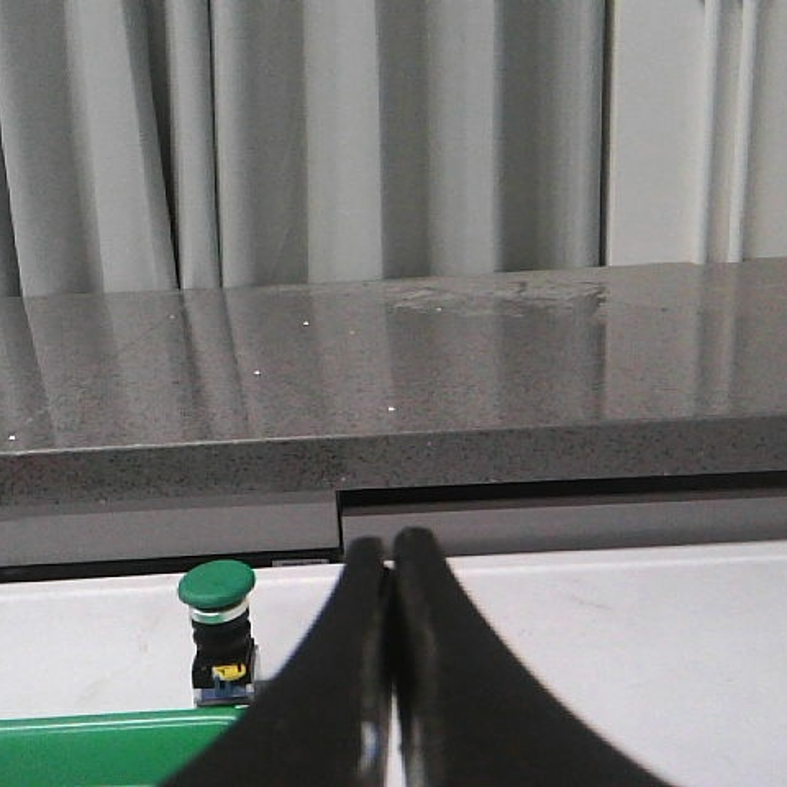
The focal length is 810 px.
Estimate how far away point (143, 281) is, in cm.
112.8
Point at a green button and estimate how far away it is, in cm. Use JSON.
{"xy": [218, 582], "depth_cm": 40.3}
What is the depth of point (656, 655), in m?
0.450
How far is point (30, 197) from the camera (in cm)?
109.8
